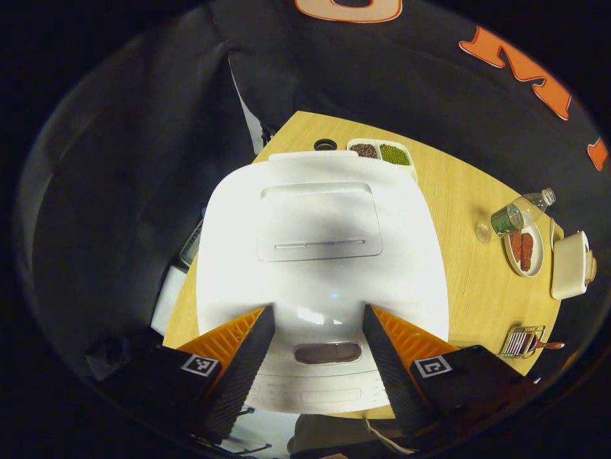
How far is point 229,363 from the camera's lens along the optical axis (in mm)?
74

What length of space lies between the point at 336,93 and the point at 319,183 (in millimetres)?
555

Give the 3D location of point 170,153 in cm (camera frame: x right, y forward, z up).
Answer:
(-45.1, 52.4, 28.6)

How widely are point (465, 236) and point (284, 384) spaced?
46.6 centimetres

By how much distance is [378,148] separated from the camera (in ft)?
1.441

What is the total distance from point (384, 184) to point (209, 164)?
2.629 ft

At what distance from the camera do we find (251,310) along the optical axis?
0.151 m

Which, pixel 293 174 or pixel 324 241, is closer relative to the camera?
pixel 324 241

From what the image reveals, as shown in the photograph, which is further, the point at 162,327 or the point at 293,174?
the point at 162,327

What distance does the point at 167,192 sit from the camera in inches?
23.58

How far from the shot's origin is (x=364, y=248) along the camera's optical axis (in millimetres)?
167

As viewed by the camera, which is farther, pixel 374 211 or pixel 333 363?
pixel 374 211

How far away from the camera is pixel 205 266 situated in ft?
0.541

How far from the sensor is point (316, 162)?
8.15 inches

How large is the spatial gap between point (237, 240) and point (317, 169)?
0.373ft

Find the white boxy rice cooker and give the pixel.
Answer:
(318, 249)

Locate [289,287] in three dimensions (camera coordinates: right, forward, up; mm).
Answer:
(-13, 157, -53)

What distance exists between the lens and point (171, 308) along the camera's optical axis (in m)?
0.666
